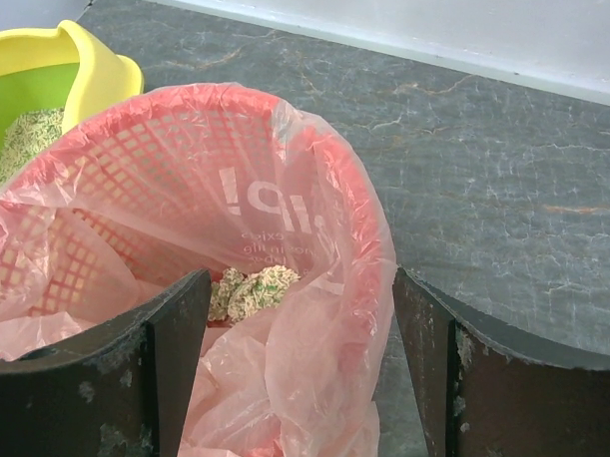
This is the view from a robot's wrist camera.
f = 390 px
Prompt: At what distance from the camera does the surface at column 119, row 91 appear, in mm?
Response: ~463 mm.

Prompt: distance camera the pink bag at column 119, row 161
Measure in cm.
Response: ~29.0 cm.

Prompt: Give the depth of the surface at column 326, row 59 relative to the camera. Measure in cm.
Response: ~56.8 cm.

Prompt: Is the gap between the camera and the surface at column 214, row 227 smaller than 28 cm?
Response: No.

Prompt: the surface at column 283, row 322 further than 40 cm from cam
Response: No.

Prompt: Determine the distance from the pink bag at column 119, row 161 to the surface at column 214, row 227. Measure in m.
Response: ~0.102 m.

